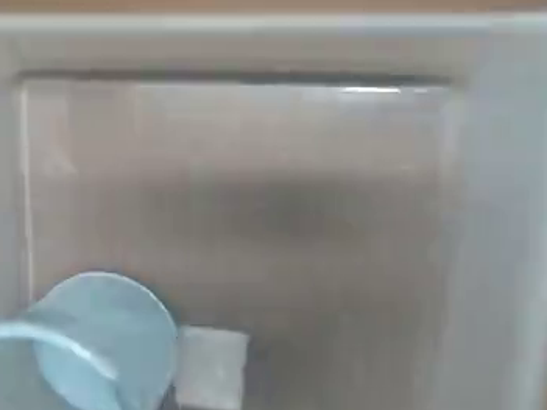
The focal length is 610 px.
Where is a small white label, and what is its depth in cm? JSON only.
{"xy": [209, 370], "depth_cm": 32.1}
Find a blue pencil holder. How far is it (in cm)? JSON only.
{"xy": [67, 404], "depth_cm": 33.8}
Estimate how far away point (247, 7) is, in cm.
27.9
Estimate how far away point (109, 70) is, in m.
0.293
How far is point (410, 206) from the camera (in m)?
0.286
